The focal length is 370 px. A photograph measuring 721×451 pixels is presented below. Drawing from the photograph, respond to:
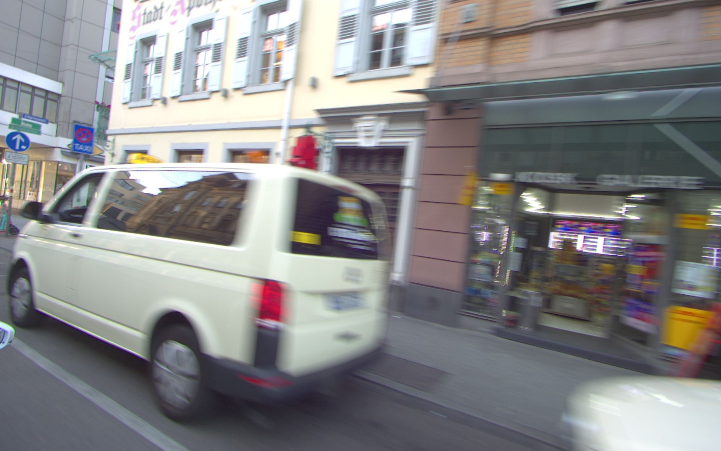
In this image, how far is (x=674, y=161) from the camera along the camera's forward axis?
16.6 ft

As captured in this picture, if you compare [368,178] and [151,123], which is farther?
[151,123]

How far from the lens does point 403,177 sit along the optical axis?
293 inches

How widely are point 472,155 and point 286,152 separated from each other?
453 cm

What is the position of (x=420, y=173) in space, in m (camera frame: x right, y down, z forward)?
(1.11, -1.14, 7.14)

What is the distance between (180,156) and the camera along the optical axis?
11.3 metres

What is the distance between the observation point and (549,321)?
796 cm

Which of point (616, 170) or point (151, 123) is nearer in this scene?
point (616, 170)

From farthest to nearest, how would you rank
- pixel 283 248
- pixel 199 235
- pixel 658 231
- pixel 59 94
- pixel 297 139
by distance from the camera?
pixel 59 94, pixel 297 139, pixel 658 231, pixel 199 235, pixel 283 248

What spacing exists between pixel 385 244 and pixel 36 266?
381 centimetres

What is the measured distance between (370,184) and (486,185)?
234cm

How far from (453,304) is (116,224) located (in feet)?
16.5

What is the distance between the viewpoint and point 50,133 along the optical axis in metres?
23.2

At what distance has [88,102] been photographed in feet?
78.1

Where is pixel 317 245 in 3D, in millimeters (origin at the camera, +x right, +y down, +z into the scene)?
(-319, 67, 2669)

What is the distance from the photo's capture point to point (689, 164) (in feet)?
16.2

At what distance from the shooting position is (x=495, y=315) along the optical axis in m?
6.37

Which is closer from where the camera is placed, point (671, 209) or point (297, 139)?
point (671, 209)

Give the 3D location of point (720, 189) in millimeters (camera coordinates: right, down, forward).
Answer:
(4628, -566, 4791)

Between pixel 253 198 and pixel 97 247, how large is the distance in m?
1.91

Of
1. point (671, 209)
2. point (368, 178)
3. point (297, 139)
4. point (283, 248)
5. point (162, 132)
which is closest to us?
point (283, 248)

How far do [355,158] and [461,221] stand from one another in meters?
2.84

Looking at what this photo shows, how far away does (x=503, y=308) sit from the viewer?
6.02 m
